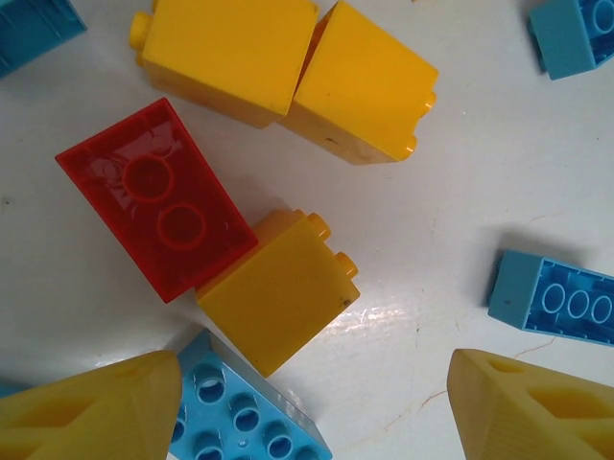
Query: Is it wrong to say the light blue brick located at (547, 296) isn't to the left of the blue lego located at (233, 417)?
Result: no
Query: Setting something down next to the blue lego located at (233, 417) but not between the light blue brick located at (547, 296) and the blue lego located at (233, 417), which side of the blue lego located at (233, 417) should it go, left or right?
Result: left
